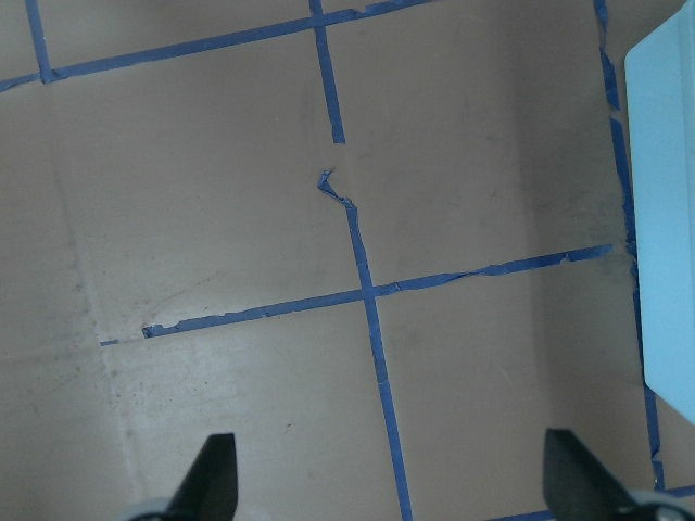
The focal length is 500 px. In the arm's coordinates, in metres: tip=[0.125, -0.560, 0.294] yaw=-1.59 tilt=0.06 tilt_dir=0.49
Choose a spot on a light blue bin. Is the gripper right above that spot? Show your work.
Light blue bin: at (659, 65)
Spot straight below the gripper: (373, 310)
Offset right in the image ~ 0.221 m
Offset up in the image ~ 0.195 m
Image right, in the arm's axes = (cos(yaw), sin(yaw)) = (cos(-1.59), sin(-1.59)) = (-0.019, -1.000)
Image up, in the arm's axes = (-sin(yaw), cos(yaw)) = (1.000, -0.019)
Move = offset right * image right + offset up * image up = 0.221 * (-0.019, -1.000) + 0.195 * (1.000, -0.019) = (0.191, -0.225) m
New position = tip + move = (0.125, -0.560) + (0.191, -0.225) = (0.316, -0.785) m
Distance to move = sqrt(0.191**2 + (-0.225)**2) = 0.295 m
Lined up (within 0.02 m)? 0.295 >= 0.02, so no
